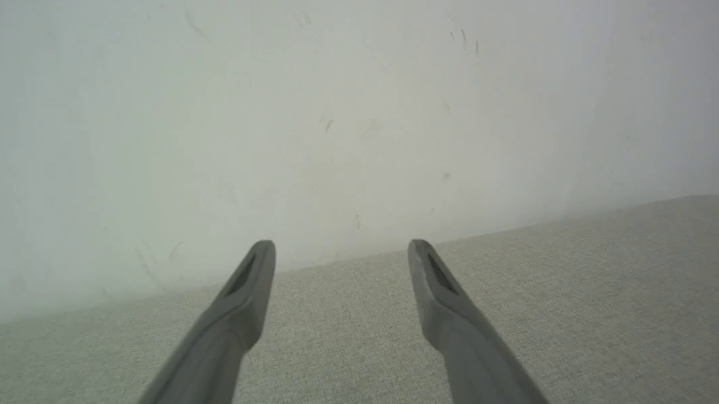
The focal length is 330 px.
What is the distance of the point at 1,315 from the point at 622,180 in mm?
895

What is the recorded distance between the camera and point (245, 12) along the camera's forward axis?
0.972ft

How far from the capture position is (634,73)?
450 millimetres

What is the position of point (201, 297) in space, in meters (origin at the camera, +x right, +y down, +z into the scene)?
(-0.155, 0.094, 0.316)

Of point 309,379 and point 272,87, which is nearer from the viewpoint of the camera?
point 309,379

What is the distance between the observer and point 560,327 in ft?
0.734

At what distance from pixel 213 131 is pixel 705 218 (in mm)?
531

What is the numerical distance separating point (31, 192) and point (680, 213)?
2.315ft

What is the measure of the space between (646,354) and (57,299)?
57.8 centimetres

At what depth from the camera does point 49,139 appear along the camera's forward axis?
0.306 meters

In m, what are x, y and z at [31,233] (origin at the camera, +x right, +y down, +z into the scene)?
(-0.366, 0.035, 0.345)

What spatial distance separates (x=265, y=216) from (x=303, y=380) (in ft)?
0.761

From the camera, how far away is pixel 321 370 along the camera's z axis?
0.699ft

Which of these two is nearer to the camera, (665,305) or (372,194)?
(665,305)

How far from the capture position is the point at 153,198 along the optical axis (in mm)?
362

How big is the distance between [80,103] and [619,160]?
703mm

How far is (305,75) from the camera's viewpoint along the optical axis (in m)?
0.338

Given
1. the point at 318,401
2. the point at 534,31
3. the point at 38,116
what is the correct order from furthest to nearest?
1. the point at 534,31
2. the point at 38,116
3. the point at 318,401

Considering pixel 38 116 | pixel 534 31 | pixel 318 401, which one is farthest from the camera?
pixel 534 31

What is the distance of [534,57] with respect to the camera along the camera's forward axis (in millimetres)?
401

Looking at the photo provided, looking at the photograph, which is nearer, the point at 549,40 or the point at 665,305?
the point at 665,305

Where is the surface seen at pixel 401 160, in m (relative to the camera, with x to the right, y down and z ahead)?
(0.052, -0.052, 0.416)

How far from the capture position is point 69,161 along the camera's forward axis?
12.69 inches
